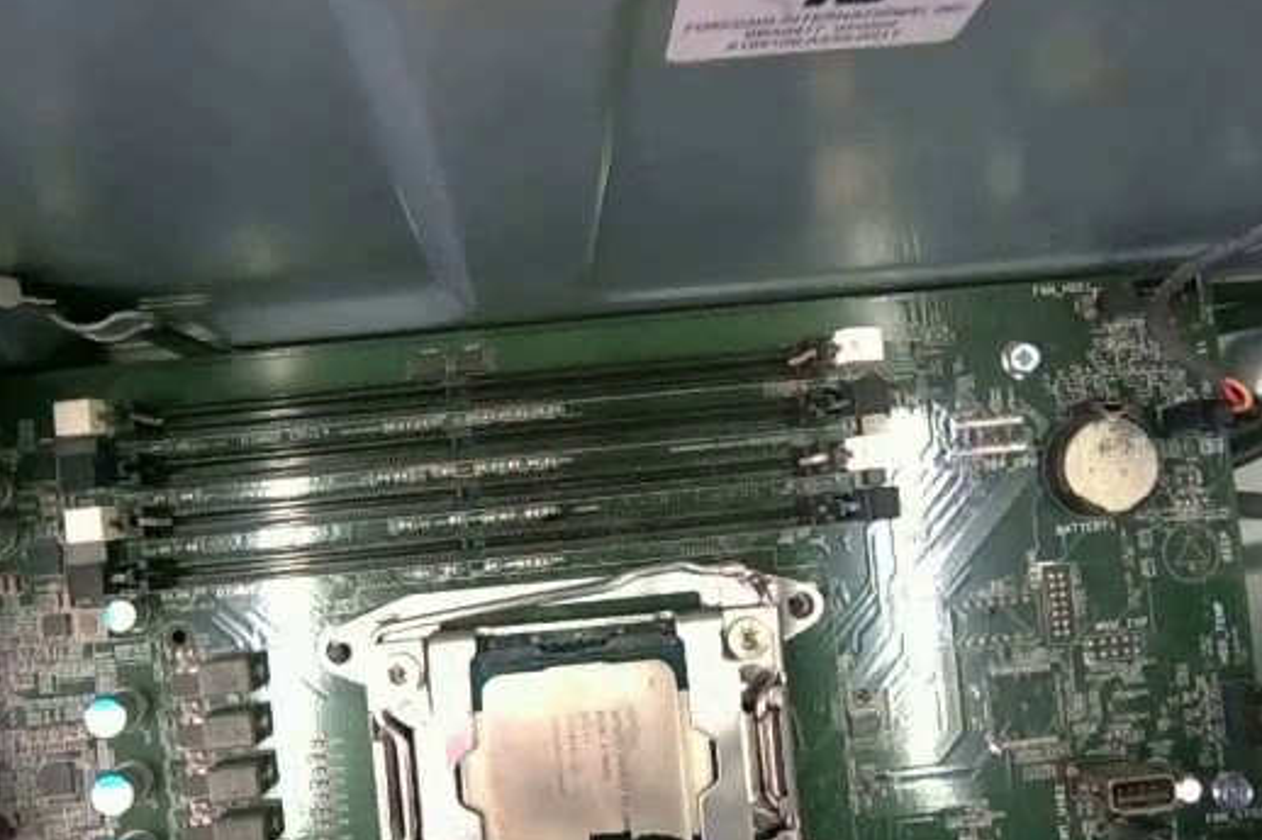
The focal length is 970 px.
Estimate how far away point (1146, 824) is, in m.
0.20
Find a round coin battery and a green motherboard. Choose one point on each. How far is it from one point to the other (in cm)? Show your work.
Round coin battery: at (1095, 461), depth ≈ 19.6 cm
Green motherboard: at (1070, 719), depth ≈ 20.1 cm
Gap in the image plane ≈ 5.4 cm
Depth gap = 20.1 − 19.6 = 0.5 cm
Distance = √(gap in the image plane² + depth gap²) = √(5.4² + 0.5²) = 5.4 cm
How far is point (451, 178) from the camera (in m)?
0.12
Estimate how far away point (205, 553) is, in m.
0.19
